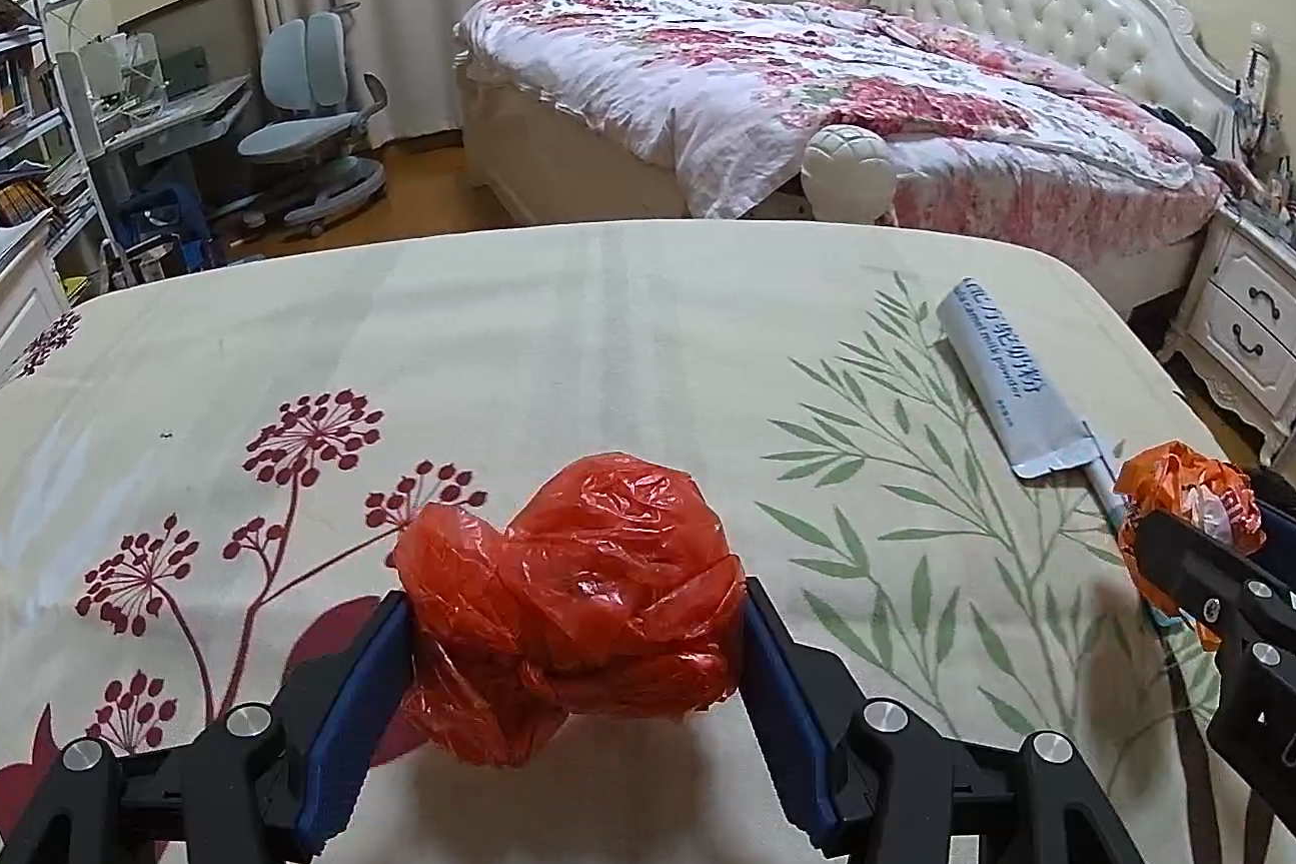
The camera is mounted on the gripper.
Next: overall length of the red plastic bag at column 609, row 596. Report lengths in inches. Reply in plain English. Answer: It measures roughly 2.3 inches.
